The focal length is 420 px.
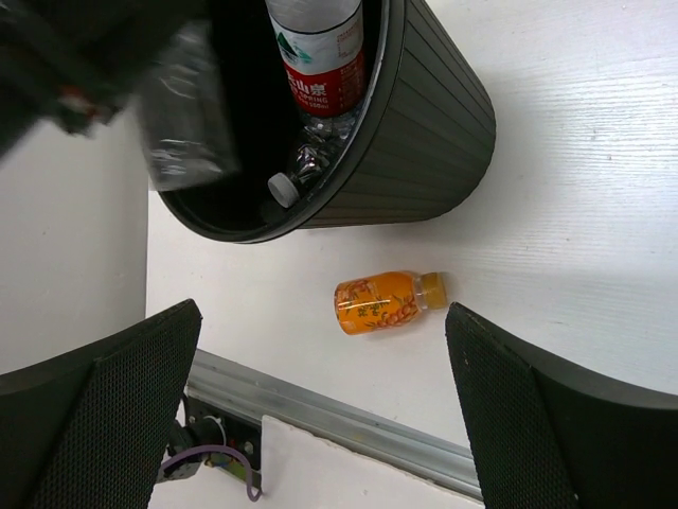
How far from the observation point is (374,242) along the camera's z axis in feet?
1.71

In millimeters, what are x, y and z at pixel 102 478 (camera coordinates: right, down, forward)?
(-52, 48, 90)

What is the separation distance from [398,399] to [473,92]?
1.149 ft

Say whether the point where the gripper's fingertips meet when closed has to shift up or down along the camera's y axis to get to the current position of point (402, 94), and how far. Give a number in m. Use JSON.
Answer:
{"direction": "up", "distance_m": 0.114}

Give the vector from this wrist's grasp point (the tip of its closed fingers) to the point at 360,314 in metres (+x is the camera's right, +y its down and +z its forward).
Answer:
(0.030, 0.041, 0.303)

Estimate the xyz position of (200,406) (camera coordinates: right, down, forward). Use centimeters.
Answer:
(-24.7, 25.9, 73.5)

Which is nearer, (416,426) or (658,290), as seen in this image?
(658,290)

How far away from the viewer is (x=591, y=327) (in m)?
0.38

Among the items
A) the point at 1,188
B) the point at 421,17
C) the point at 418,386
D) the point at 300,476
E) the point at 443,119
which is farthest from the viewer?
the point at 1,188

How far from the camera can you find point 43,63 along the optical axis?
0.641 ft

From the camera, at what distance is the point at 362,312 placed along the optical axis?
1.479 feet

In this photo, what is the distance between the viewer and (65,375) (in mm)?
81

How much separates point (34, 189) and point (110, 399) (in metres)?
0.83

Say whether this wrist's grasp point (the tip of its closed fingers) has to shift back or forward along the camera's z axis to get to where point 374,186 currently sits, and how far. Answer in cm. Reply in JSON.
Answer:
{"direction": "forward", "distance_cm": 13.2}

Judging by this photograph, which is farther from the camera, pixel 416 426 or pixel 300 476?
pixel 300 476

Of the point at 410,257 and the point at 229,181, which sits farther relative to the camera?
the point at 410,257

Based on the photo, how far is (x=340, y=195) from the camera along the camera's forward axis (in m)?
0.26

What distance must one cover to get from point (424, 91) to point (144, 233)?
75.0 centimetres

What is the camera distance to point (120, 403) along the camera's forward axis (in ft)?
0.32

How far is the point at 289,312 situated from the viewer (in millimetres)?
609

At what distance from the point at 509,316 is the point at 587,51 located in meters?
0.26

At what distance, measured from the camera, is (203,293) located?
0.73 meters

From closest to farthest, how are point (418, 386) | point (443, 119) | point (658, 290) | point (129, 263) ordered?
1. point (443, 119)
2. point (658, 290)
3. point (418, 386)
4. point (129, 263)

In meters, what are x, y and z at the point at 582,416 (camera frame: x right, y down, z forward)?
(0.039, 0.025, 0.065)

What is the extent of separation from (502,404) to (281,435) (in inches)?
22.96

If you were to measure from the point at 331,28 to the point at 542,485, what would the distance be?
266 millimetres

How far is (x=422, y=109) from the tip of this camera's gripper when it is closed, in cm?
17.8
